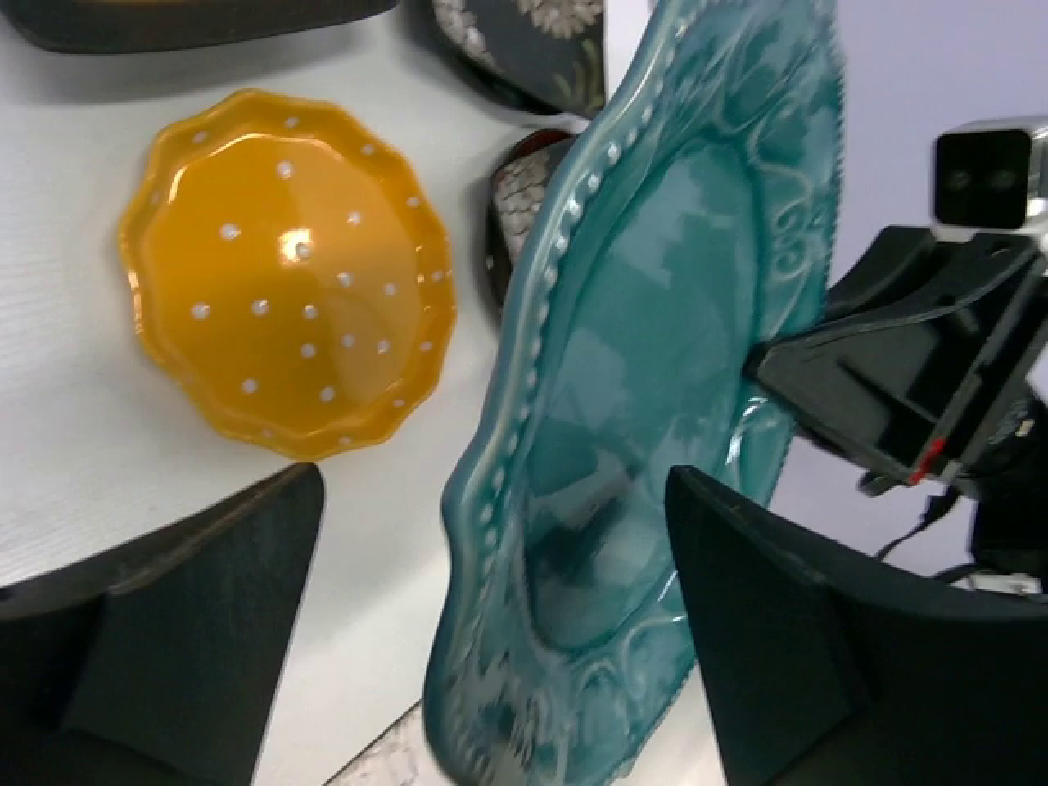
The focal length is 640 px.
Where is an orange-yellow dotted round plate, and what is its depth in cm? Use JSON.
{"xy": [285, 241], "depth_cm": 34.5}
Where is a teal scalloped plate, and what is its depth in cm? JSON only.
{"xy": [678, 246], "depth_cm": 17.3}
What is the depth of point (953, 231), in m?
0.281
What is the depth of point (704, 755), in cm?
69.9
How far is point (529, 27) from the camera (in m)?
0.467
